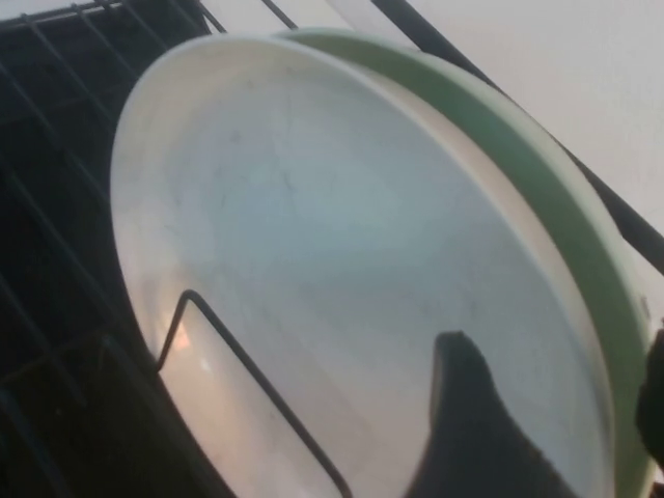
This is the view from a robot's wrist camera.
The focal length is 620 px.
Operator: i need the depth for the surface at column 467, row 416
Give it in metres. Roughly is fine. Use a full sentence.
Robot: The surface at column 467, row 416 sits 0.08 metres from the camera.
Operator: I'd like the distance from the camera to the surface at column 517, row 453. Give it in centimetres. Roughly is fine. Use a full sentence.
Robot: The range from the camera to the surface at column 517, row 453 is 7 centimetres.
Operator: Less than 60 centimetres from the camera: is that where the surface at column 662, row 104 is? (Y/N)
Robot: Y
